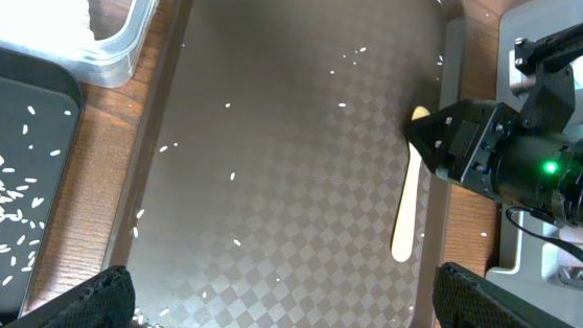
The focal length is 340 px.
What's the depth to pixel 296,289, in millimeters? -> ~299 mm
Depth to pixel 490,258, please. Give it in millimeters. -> ~386 mm
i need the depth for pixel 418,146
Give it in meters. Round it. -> ~0.31 m
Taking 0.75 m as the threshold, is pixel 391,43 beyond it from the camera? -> no
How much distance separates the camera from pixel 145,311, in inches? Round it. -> ~10 in
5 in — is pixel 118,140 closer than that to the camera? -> no
